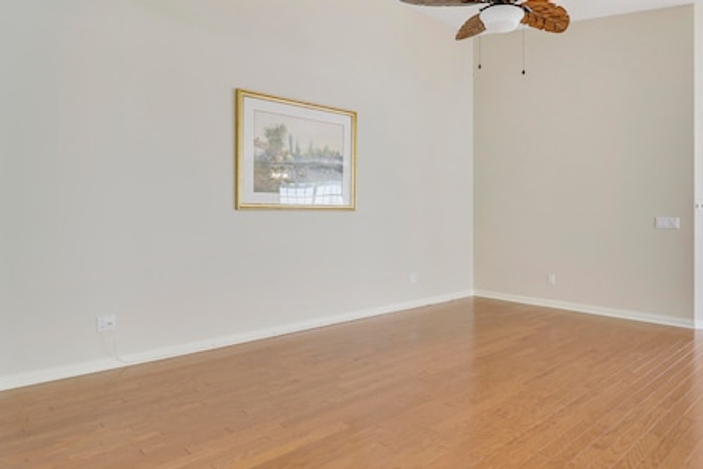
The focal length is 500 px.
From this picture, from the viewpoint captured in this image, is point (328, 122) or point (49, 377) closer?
point (49, 377)

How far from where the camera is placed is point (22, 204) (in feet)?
10.9

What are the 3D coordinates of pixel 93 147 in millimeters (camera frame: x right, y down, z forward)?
(-1742, -598, 3549)

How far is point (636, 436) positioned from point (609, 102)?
4.04 metres

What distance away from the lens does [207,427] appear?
2719mm

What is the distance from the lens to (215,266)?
4.19 m

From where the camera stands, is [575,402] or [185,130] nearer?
[575,402]

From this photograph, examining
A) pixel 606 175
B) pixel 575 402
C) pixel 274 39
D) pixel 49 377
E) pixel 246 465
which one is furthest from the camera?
pixel 606 175

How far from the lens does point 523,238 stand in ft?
19.9

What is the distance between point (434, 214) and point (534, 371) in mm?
2806

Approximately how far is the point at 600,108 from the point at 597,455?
4264 mm

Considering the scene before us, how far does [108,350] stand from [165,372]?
0.44m

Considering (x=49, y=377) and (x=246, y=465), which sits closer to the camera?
(x=246, y=465)

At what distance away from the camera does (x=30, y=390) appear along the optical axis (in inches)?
130

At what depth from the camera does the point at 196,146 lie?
4.02m

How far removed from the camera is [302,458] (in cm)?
235

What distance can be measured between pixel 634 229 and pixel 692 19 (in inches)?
86.7

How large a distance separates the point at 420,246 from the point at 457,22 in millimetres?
2732

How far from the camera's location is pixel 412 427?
2.65 metres

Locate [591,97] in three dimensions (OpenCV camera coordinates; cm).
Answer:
(272, -156, 541)

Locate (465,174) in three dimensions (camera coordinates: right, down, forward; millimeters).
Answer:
(1498, -790, 6384)

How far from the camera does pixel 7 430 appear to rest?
2.73 m

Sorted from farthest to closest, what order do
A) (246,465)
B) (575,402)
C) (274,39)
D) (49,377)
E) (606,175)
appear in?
1. (606,175)
2. (274,39)
3. (49,377)
4. (575,402)
5. (246,465)
